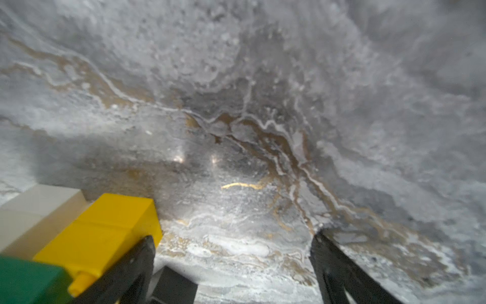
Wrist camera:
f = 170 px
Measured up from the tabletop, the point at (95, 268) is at 3.6 cm.
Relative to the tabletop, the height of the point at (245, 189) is 0.0 cm.
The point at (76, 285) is 4.1 cm above the tabletop.
